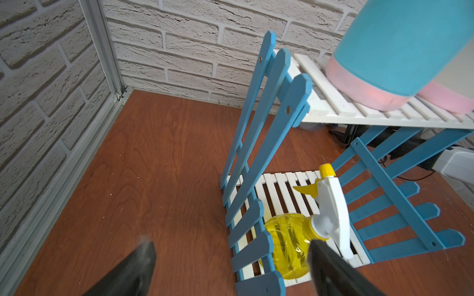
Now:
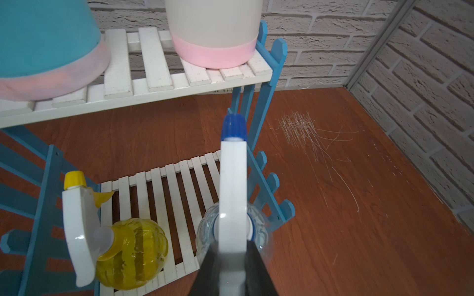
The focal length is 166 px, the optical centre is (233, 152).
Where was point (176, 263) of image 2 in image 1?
hidden
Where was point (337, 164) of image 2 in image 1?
hidden
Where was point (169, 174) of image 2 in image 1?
[280, 181]
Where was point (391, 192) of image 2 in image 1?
out of view
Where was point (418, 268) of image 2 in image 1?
out of view
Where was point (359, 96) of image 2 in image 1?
hidden
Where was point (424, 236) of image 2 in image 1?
out of view
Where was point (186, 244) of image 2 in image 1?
hidden
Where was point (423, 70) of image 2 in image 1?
out of view
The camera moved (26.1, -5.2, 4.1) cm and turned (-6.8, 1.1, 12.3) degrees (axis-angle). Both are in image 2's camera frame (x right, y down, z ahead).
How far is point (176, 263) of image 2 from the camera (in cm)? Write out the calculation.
In image 1: hidden, so can't triangulate
Depth by eye ≈ 30.1 cm
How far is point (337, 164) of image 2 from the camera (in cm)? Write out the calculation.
In image 1: hidden, so can't triangulate
Depth by eye ≈ 47.1 cm
